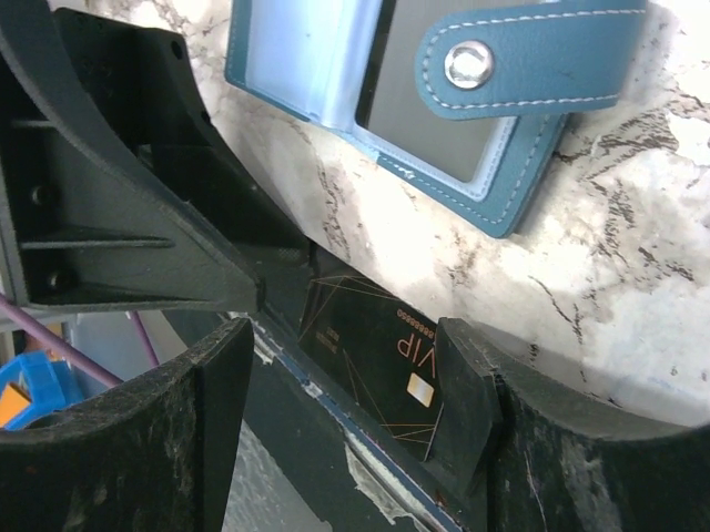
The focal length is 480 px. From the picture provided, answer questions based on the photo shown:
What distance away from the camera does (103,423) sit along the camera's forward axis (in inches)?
2.78

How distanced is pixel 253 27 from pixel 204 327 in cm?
18.9

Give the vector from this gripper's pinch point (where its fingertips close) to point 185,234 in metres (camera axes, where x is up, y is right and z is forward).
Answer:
(0.030, -0.054, 0.013)

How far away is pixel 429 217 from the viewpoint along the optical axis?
0.514 ft

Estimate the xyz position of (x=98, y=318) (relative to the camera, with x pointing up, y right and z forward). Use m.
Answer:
(-0.061, -0.298, 0.563)

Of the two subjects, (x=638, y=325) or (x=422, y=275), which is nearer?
(x=638, y=325)

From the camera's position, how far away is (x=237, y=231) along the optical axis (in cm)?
21.5

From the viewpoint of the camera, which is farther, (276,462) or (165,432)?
(276,462)

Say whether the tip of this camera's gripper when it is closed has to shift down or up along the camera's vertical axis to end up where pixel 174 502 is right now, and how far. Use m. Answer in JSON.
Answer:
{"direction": "down", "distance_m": 0.023}

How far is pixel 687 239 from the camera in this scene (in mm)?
101

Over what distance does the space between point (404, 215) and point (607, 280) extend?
0.231ft

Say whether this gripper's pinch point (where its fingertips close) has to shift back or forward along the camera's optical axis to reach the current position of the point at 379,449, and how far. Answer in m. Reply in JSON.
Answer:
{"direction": "forward", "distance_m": 0.041}

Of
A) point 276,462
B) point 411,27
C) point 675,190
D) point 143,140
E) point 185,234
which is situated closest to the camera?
point 675,190

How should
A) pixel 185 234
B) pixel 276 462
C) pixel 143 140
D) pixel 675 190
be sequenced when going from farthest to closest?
pixel 276 462 > pixel 143 140 > pixel 185 234 > pixel 675 190

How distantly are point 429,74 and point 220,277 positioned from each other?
101 mm

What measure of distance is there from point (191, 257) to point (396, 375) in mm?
85

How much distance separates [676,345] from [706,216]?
0.095 feet

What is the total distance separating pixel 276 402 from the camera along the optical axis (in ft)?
0.817

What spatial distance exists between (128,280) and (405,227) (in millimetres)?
100

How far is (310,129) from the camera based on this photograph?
20.1 centimetres

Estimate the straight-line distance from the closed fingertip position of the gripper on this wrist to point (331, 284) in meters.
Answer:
0.057

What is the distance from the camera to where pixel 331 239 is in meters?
0.200

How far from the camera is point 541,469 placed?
6.5cm

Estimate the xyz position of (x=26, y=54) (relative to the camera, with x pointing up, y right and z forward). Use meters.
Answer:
(0.062, -0.096, 0.141)

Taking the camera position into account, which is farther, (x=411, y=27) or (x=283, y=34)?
(x=283, y=34)

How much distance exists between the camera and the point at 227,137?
10.21 inches

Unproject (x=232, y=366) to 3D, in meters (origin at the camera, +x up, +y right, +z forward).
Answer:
(-0.026, -0.031, 0.124)
